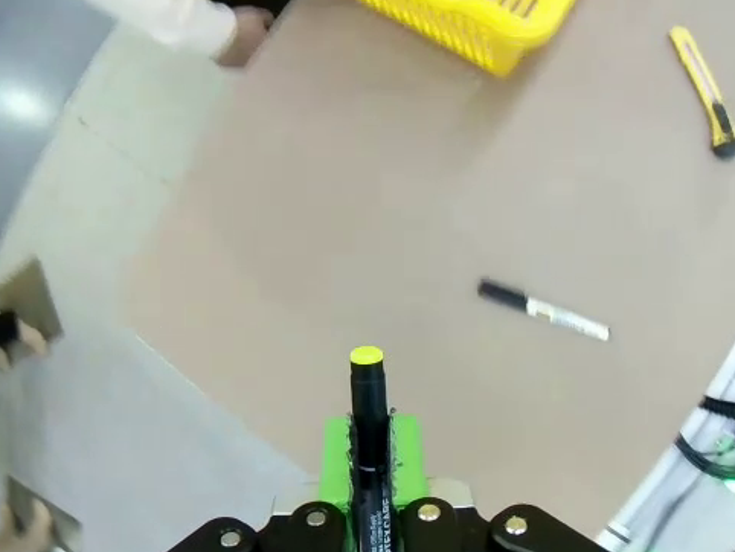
real distance the thin dark pen seen at (368,398) to the point at (57,46)	206.5 centimetres.
the point at (593,165) depth from viewpoint	50.8 centimetres.
the thin dark pen seen at (368,398) depth	13.5 centimetres.
depth reading for the point at (165,101)	155.2 centimetres.
Euclidean distance the point at (165,101) to the point at (270,298)	124.1 centimetres.
viewer distance to the point at (153,112)	156.1 centimetres.
